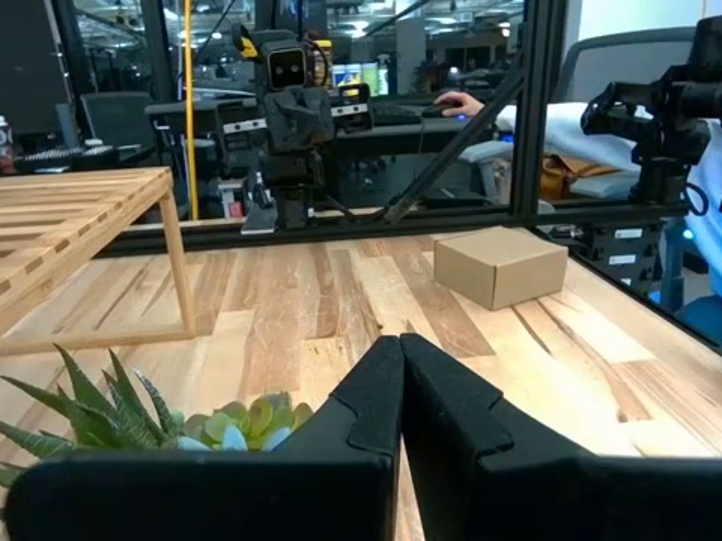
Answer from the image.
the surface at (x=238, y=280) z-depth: 64.2cm
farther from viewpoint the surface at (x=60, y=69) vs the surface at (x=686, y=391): the surface at (x=60, y=69)
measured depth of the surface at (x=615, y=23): 223.0cm
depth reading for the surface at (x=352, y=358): 45.3cm
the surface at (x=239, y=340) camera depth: 49.3cm
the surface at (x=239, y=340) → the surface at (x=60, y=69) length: 289.3cm
